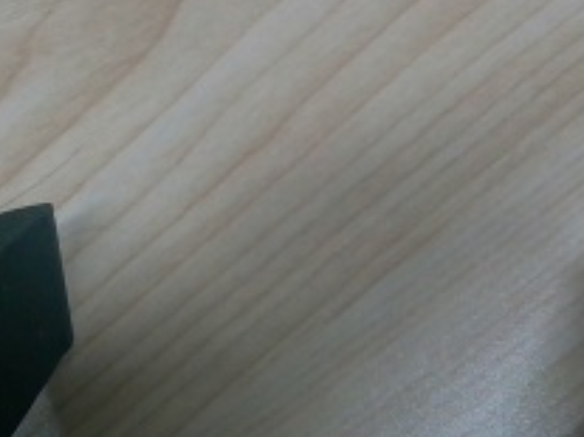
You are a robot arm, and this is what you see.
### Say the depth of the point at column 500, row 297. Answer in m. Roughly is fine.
0.10 metres

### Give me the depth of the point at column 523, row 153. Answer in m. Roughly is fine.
0.12 metres

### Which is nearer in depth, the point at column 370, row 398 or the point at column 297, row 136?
the point at column 370, row 398

